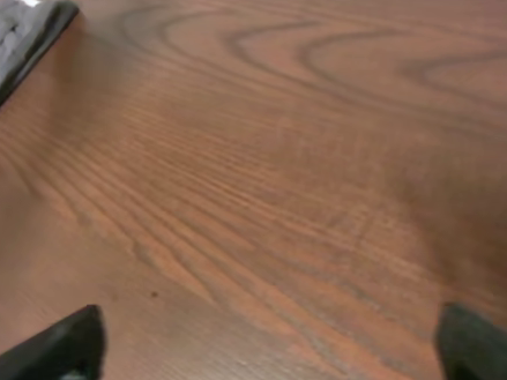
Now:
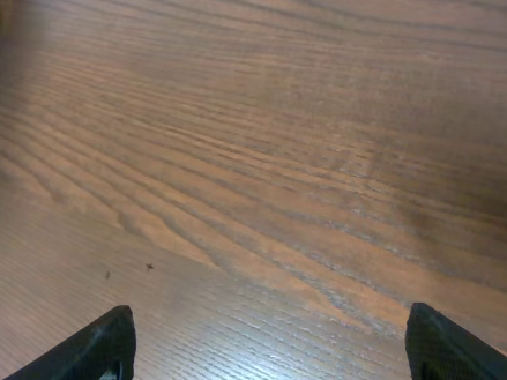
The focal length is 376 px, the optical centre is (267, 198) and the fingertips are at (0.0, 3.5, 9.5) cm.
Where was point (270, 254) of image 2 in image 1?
[264, 296]
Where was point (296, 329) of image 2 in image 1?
[277, 370]
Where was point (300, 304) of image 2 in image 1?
[285, 346]
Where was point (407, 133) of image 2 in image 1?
[399, 202]
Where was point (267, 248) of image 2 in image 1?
[262, 291]
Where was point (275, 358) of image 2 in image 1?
out of view
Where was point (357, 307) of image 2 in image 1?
[336, 356]
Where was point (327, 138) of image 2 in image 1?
[327, 197]
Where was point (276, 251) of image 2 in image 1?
[270, 294]
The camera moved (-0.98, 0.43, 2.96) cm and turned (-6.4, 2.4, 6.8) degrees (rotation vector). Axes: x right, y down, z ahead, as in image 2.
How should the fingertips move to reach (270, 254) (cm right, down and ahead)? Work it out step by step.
Match in image 1: (264, 296)
Lens distortion: small
Without the rotation = (264, 296) rotated by (6.4, -2.4, -6.8) degrees = (257, 253)
Disparity in x = 257 - 270 = -13 px
Pixels from centre = 257 - 267 = -10 px
Depth = (focal length * move right - pixels from centre * move ahead) / disparity = (376 * (-0.98) - (-10) * 2.96) / (-13) = (-368.48 - (-29.6)) / (-13) = -338.88 / (-13) = 26.1 cm
Right of the camera = (x - centre x) * depth / focal length = (270 - 267) * 26.1 / 376 = 0.2 cm
Down from the camera = (y - centre y) * depth / focal length = (254 - 198) * 26.1 / 376 = 3.9 cm
From the fingertips = (right, down, depth) - fingertips = (0.2, 3.9, 26.1) - (0.0, 3.5, 9.5) = (0.2, 0.4, 16.6) cm
Is that point where the fingertips would close? no
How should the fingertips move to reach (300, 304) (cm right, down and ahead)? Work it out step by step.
Match in image 1: (285, 346)
Lens distortion: small
Without the rotation = (285, 346) rotated by (6.4, -2.4, -6.8) degrees = (283, 297)
Disparity in x = 283 - 300 = -17 px
Pixels from centre = 283 - 267 = 16 px
Depth = (focal length * move right - pixels from centre * move ahead) / disparity = (376 * (-0.98) - 16 * 2.96) / (-17) = (-368.48 - 47.36) / (-17) = -415.84 / (-17) = 24.5 cm
Right of the camera = (x - centre x) * depth / focal length = (300 - 267) * 24.5 / 376 = 2.2 cm
Down from the camera = (y - centre y) * depth / focal length = (304 - 198) * 24.5 / 376 = 6.9 cm
From the fingertips = (right, down, depth) - fingertips = (2.2, 6.9, 24.5) - (0.0, 3.5, 9.5) = (2.2, 3.4, 15.0) cm
Is that point where the fingertips would close? no
